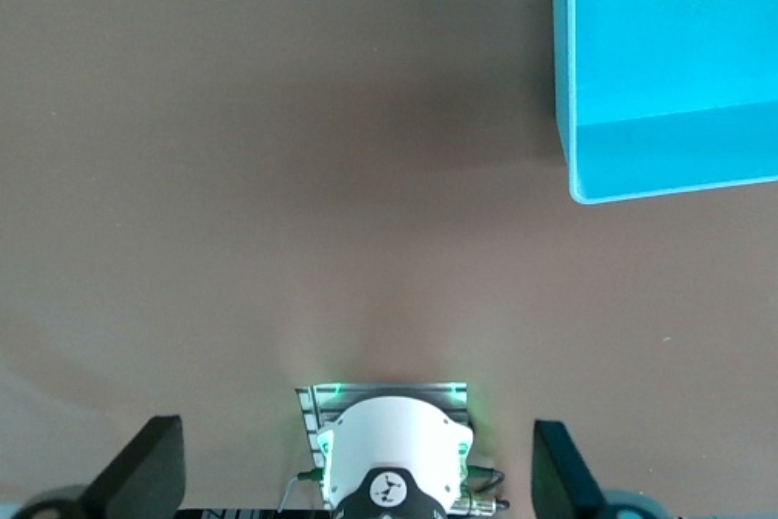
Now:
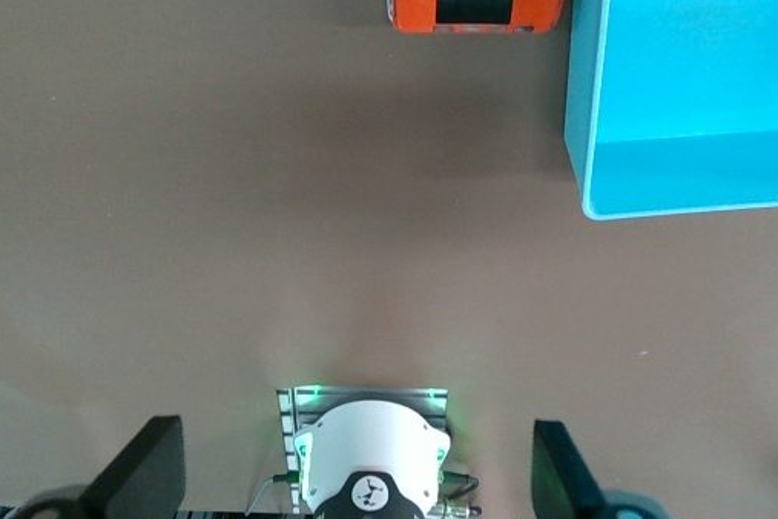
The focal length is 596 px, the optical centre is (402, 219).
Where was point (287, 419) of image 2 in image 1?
[310, 417]
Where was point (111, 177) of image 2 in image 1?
[116, 187]
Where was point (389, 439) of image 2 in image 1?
[407, 435]
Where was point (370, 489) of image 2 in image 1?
[388, 485]
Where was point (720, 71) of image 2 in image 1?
[717, 40]
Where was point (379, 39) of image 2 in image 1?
[360, 33]
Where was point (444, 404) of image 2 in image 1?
[464, 398]
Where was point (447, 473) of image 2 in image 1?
[471, 467]
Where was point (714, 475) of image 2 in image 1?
[754, 463]
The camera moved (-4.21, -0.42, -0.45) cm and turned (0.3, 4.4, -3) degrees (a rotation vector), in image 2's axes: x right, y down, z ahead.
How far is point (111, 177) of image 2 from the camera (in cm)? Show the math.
Match in image 1: (116, 187)
Lens distortion: small
Corrected for the turn = (116, 187) rotated by (-0.3, -4.4, 3) degrees = (60, 172)
Disparity in x = 60 − 111 = -51 px
Pixels from centre = 60 − 402 = -342 px
Depth = (focal length × move right − pixels from centre × move ahead) / disparity = (596 × (-4.21) − (-342) × (-0.45)) / (-51) = (-2509.16 − 153.9) / (-51) = -2663.06 / (-51) = 52.2 cm
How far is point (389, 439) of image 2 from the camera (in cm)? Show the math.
Match in image 1: (407, 435)
Lens distortion: small
Corrected for the turn = (407, 435) rotated by (-0.3, -4.4, 3) degrees = (350, 438)
Disparity in x = 350 − 389 = -39 px
Pixels from centre = 350 − 402 = -52 px
Depth = (focal length × move right − pixels from centre × move ahead) / disparity = (596 × (-4.21) − (-52) × (-0.45)) / (-39) = (-2509.16 − 23.4) / (-39) = -2532.56 / (-39) = 64.9 cm
